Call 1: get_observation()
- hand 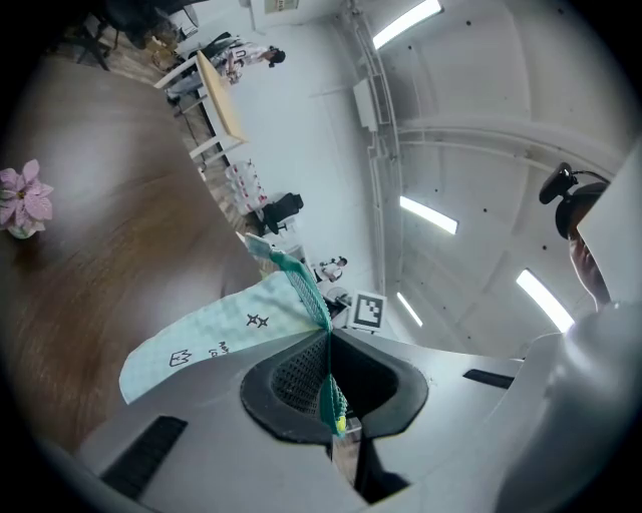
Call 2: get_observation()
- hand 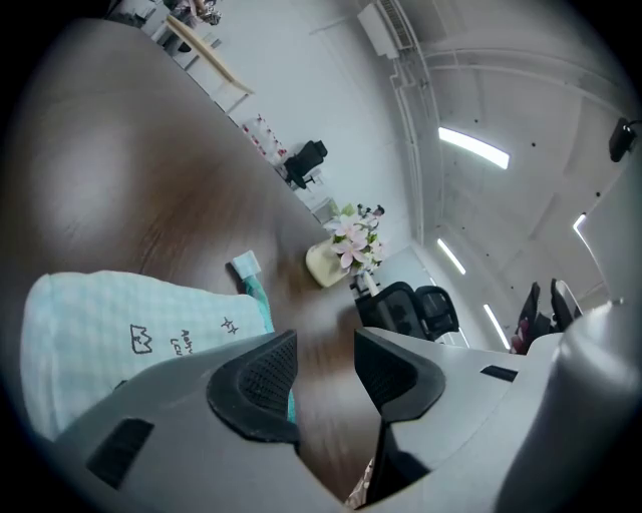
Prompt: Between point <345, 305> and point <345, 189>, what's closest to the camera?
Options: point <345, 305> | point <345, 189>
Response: point <345, 305>

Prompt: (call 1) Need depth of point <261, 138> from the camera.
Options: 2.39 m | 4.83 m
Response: 2.39 m

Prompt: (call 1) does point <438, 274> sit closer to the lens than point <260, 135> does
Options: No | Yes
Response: No

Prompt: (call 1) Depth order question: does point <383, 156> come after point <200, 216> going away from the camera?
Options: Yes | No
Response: Yes

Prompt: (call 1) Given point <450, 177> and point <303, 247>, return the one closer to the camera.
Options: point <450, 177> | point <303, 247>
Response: point <450, 177>

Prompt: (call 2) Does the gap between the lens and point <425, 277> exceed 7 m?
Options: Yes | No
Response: No

